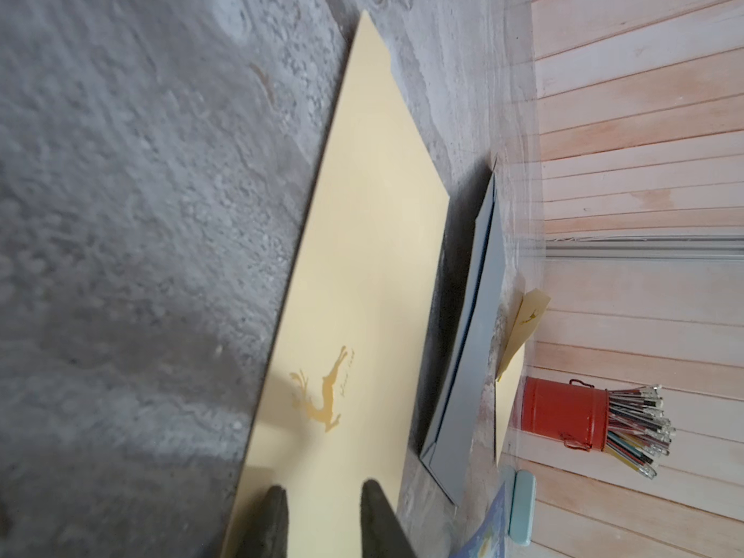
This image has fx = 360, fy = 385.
gripper-frame offset to the paper at (341, 378) = 0.006 m to the right; 0.011 m up; 0.032 m forward
